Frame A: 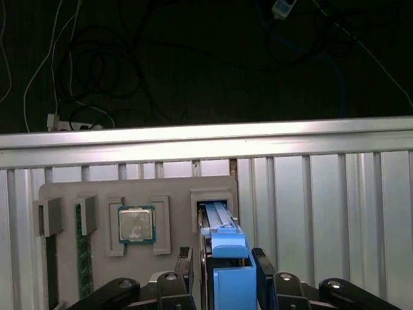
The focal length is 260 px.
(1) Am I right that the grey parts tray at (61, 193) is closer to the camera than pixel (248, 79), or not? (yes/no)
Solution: yes
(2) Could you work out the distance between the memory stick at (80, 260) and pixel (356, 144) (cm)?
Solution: 30.9 cm
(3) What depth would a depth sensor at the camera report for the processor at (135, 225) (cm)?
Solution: 26.1 cm
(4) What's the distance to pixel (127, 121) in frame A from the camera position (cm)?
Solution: 111.7 cm
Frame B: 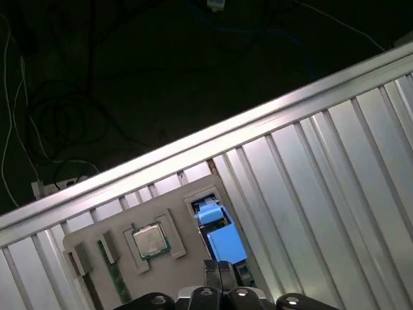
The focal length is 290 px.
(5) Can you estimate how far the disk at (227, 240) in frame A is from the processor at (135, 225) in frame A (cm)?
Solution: 15.3 cm
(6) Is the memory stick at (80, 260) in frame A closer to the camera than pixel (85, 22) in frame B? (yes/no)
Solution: yes
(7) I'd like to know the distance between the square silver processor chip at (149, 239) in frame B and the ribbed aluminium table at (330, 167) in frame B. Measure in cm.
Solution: 24.2 cm
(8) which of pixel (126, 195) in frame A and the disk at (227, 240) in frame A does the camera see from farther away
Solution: pixel (126, 195) in frame A
